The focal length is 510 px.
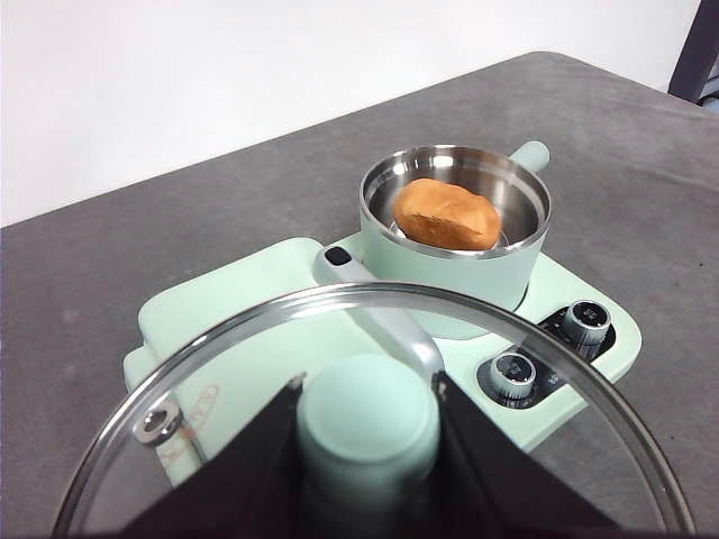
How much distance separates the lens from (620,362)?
1.321 ft

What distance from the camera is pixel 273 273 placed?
43.5 centimetres

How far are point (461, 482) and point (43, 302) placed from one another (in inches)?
22.36

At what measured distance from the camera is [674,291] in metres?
0.538

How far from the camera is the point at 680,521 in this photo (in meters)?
0.127

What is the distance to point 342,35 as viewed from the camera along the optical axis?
0.751m

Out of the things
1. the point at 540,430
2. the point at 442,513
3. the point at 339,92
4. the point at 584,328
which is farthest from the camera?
the point at 339,92

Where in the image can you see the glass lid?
[214, 370]

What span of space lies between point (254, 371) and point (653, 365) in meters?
0.411

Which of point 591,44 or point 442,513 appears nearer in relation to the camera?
point 442,513

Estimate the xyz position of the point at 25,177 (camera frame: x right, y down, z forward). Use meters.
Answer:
(-0.405, -0.109, 0.606)

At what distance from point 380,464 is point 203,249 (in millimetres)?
532

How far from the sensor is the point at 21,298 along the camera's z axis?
0.533 meters

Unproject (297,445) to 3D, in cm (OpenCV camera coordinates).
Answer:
(-1.3, 3.2, 9.5)

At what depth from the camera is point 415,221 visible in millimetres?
422

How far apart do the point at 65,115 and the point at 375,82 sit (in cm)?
45.3

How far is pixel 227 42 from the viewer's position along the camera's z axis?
0.658 meters

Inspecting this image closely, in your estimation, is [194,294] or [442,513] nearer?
[442,513]
